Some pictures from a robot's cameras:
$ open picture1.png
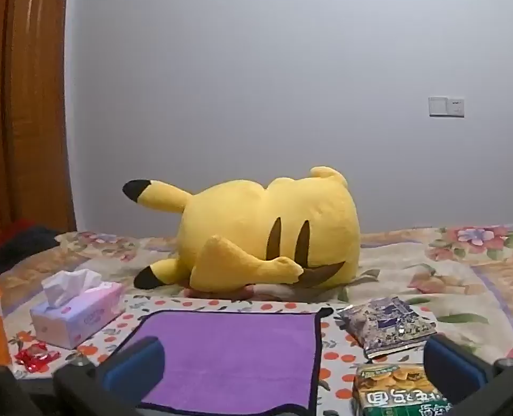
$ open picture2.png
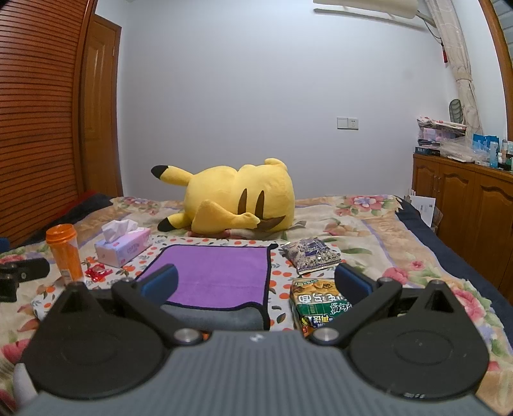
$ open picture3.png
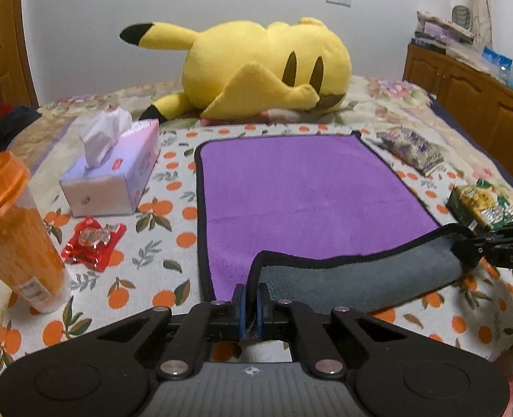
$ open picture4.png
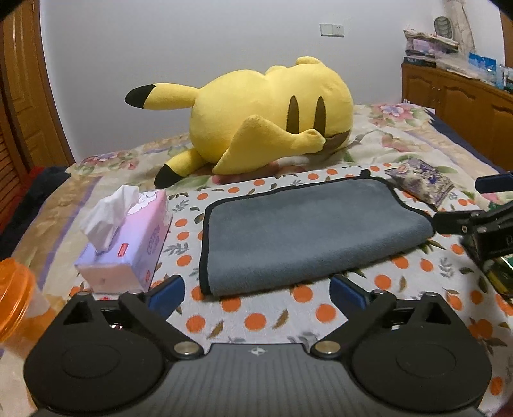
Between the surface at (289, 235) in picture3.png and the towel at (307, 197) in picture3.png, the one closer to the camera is the surface at (289, 235) in picture3.png.
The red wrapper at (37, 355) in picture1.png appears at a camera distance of 49 cm.
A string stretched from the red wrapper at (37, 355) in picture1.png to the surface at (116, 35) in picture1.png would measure 187 cm.
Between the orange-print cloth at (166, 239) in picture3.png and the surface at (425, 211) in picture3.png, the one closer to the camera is the orange-print cloth at (166, 239) in picture3.png.
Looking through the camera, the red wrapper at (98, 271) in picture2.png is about 47 cm away.
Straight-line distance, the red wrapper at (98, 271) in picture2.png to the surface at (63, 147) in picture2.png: 73 cm.
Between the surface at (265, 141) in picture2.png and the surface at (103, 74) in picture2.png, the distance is 157 cm.
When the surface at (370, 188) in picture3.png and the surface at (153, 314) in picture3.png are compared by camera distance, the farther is the surface at (370, 188) in picture3.png.
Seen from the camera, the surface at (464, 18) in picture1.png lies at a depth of 153 cm.
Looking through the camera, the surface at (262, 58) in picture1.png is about 177 cm away.
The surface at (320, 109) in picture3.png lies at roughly 55 cm from the camera.
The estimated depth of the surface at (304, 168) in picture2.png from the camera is 178 cm.
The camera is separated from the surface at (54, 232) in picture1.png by 115 cm.
